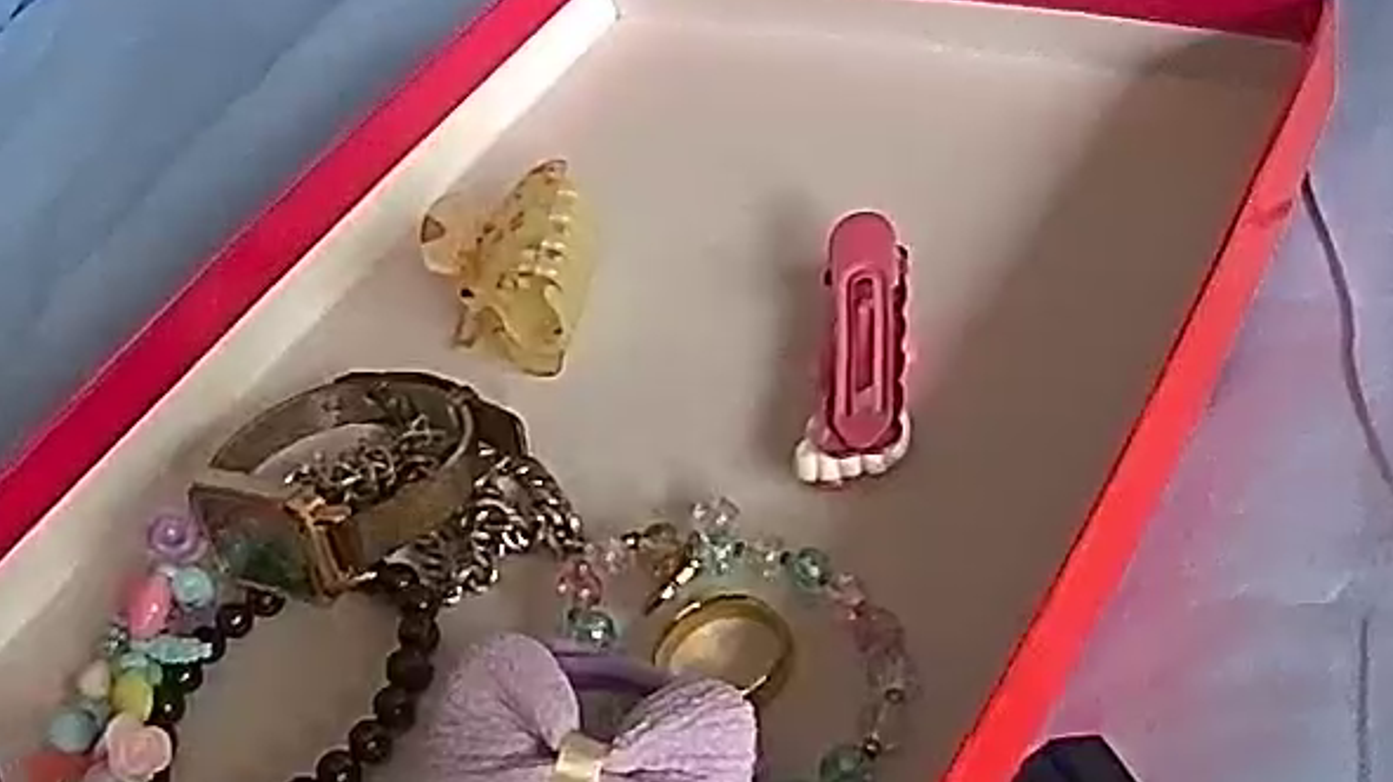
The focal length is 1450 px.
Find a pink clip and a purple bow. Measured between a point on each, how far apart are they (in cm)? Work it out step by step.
Pink clip: at (861, 366), depth ≈ 26.2 cm
Purple bow: at (493, 750), depth ≈ 20.1 cm
Difference in the image plane ≈ 8.7 cm
Depth difference = 26.2 - 20.1 = 6.1 cm
Distance = sqrt(difference in the image plane^2 + depth difference^2) = sqrt(8.7^2 + 6.1^2) = 10.6 cm
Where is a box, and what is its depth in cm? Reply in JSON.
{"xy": [1083, 144], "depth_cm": 29.4}
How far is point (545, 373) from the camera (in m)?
0.305
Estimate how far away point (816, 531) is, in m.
0.246
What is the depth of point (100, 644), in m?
0.293
